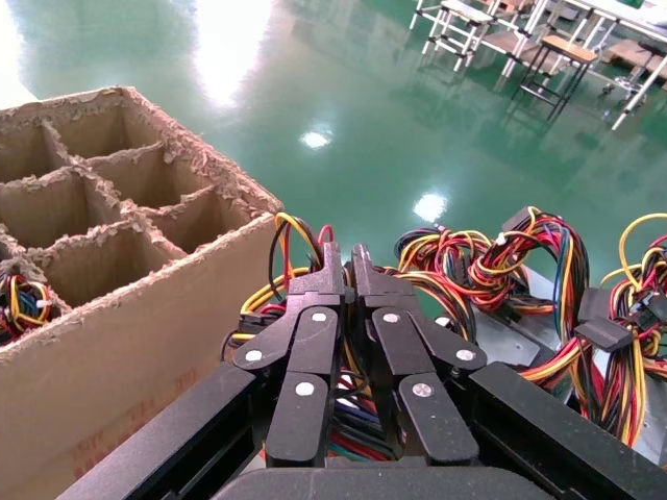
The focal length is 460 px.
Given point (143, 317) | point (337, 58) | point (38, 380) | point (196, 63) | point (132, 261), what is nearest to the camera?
point (38, 380)

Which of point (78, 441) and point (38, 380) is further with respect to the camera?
point (78, 441)

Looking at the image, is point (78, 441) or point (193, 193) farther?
point (193, 193)

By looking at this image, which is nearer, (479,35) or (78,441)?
(78,441)

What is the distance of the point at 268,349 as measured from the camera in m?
0.104

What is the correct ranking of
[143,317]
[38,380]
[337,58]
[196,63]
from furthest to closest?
[337,58] > [196,63] > [143,317] > [38,380]

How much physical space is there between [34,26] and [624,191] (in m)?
3.715

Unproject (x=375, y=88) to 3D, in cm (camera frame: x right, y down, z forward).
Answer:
(28.3, -110.1, 310.9)

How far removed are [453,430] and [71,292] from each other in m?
0.383

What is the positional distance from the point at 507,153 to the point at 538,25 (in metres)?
1.760

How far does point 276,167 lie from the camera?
2.198 meters

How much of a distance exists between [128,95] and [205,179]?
0.141m

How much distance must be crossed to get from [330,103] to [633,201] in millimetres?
2002

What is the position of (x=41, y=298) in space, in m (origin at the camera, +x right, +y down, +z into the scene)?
(-0.199, 0.033, 0.298)

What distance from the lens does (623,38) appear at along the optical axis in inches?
178.26

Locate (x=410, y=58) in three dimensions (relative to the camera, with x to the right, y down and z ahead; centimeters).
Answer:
(60.6, -152.5, 365.8)

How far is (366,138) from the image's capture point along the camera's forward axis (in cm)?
262.5

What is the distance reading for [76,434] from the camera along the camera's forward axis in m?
0.343

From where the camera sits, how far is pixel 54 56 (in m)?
2.328

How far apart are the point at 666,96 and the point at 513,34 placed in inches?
81.22

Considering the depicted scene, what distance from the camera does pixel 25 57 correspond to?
2.246 metres

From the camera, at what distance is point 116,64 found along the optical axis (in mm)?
2440

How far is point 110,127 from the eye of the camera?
0.506 m
